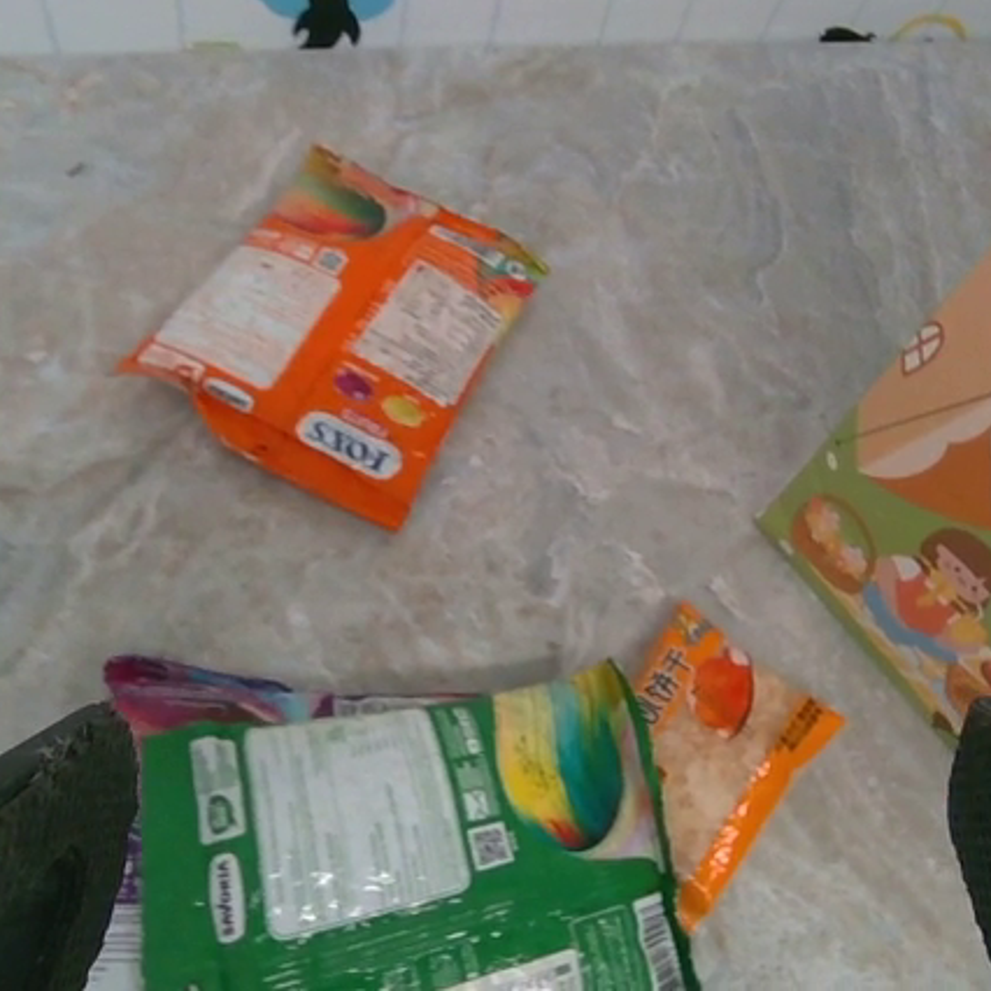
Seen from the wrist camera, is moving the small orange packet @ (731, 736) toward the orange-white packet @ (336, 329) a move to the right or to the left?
Left
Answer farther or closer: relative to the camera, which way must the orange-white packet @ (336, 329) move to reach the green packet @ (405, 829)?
Closer
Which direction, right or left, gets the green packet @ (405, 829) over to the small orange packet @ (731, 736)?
Right
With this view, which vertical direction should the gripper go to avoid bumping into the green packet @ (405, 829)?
Up
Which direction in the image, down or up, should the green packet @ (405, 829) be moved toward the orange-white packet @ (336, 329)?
Up
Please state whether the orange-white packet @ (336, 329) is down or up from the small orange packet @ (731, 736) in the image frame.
Up
